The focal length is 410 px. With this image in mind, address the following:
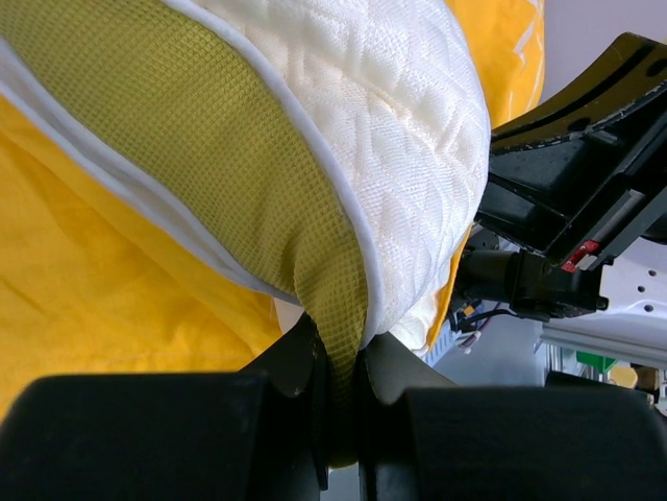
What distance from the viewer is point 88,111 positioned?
10.9 centimetres

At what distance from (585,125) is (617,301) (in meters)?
0.279

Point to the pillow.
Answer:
[396, 125]

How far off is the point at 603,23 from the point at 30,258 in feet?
2.322

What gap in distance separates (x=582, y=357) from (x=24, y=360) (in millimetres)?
1037

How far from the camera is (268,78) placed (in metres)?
0.107

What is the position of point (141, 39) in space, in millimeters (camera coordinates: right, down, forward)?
(-47, -52, 100)

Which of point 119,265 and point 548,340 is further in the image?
point 548,340

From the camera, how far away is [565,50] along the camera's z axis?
23.40 inches

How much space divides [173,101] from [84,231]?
0.124 meters

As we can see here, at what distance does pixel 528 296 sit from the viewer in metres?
0.426

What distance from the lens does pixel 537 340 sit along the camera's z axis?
74.8cm

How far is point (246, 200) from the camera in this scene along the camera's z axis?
0.377 feet

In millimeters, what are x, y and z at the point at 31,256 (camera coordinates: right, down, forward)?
(-138, 3, 184)

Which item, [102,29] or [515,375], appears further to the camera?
[515,375]

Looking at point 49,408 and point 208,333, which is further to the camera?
point 208,333

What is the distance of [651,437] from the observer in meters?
0.031

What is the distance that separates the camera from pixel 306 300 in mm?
107
